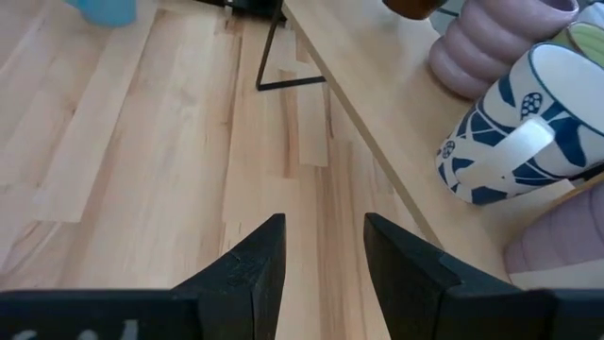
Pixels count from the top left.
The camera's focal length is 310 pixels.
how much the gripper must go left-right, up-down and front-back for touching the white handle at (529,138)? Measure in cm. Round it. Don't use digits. Twelve centimetres to the right; one centimetre up; seven centimetres forward
